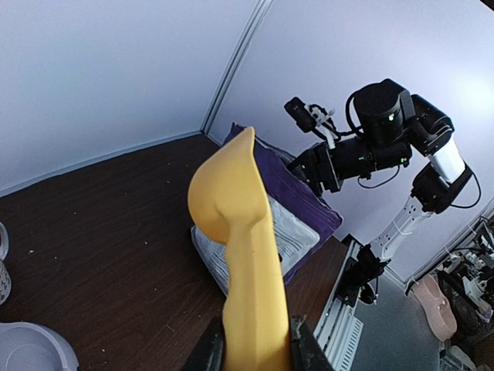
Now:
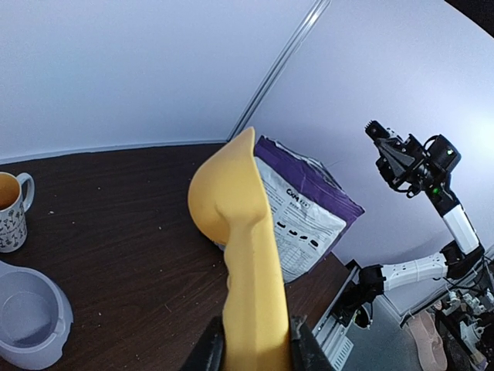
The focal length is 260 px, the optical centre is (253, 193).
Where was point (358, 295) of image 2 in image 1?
[360, 273]
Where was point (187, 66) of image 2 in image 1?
[145, 63]
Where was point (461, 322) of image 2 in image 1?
[464, 278]
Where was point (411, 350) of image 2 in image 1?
[419, 316]
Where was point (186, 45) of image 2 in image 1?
[140, 41]
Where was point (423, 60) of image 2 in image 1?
[396, 21]
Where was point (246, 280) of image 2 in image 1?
on the gripper
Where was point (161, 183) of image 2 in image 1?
[139, 193]
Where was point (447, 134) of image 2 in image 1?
[430, 96]
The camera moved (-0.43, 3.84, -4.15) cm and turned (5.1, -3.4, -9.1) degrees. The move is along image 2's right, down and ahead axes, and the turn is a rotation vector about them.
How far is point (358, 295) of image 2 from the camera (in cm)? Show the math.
In image 1: (360, 273)
Lens distortion: too large to triangulate
Estimated depth ≈ 67.3 cm
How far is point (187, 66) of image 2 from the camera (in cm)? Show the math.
In image 1: (145, 63)
Lens distortion: too large to triangulate
Estimated depth ≈ 67.6 cm
